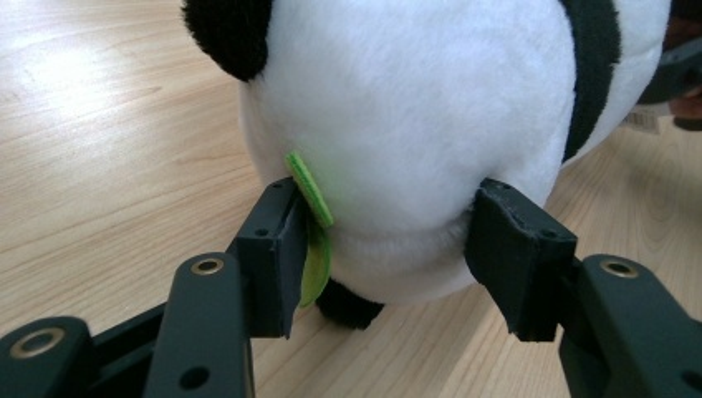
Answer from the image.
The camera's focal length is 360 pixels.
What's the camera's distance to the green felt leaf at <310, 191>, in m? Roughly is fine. 0.09 metres
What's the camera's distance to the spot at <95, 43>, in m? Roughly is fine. 0.22 metres
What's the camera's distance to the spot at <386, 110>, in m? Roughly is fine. 0.09 metres
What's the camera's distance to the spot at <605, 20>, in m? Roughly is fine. 0.11 metres
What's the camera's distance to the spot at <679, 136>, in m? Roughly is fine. 0.40 metres
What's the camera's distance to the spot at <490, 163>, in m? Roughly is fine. 0.09 metres
